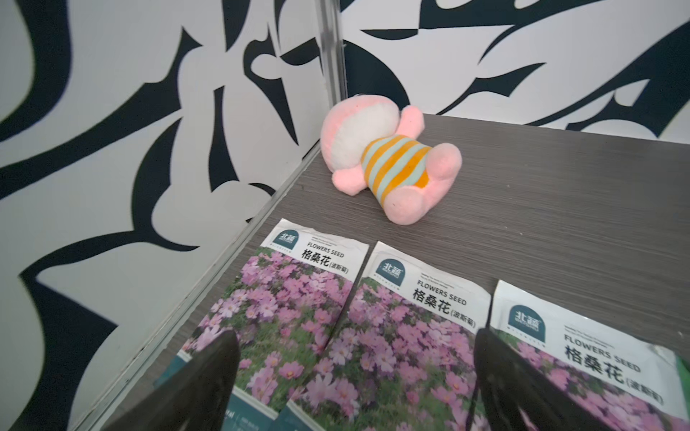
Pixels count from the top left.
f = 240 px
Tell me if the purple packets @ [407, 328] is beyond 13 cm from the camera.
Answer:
yes
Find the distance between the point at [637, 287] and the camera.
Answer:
20.7 cm
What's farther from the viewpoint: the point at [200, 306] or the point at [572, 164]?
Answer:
the point at [572, 164]
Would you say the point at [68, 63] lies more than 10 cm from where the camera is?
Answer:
yes
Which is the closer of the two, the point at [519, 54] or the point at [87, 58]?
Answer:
the point at [87, 58]
